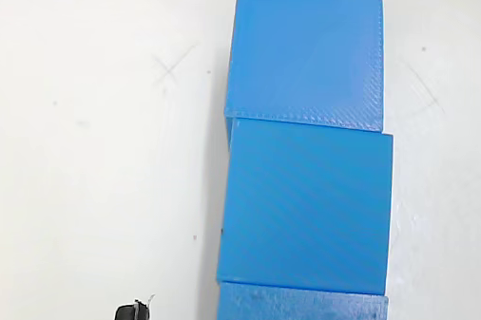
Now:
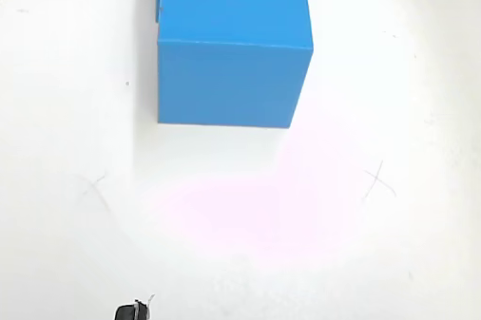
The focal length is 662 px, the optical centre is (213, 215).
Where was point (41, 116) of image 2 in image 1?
[101, 272]
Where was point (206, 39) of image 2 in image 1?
[266, 275]
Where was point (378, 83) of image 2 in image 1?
[462, 244]
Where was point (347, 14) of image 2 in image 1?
[442, 148]
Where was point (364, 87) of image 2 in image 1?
[445, 250]
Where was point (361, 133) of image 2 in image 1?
[432, 308]
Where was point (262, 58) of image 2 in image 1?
[326, 290]
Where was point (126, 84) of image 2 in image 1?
[192, 240]
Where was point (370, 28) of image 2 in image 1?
[465, 169]
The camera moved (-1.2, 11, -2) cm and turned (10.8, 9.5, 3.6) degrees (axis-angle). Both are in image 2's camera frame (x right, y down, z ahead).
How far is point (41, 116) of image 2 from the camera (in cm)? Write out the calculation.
Match in image 1: (101, 272)
Lens distortion: too large to triangulate
Depth by eye ≈ 24.9 cm
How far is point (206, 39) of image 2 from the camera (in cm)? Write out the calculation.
Match in image 1: (266, 275)
Lens distortion: too large to triangulate
Depth by eye ≈ 20.5 cm
